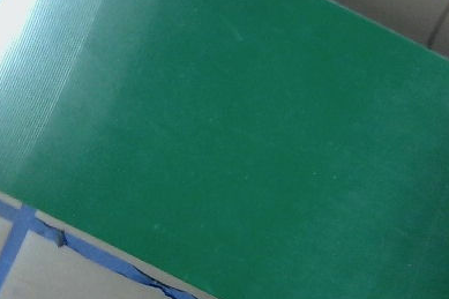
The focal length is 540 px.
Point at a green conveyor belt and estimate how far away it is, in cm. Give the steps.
Location: (106, 66)
Edge pixels: (189, 280), (327, 1)
Size in pixels = √((327 − 189)² + (280 − 1)²) = 311 px
Real size ≈ 14.4 cm
Distance from the camera = focal length × real size ÷ size in pixels = 540 × 14.4 ÷ 311 = 25.0 cm
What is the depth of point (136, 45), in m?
0.240
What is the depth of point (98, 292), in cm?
33.9
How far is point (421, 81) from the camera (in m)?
0.233
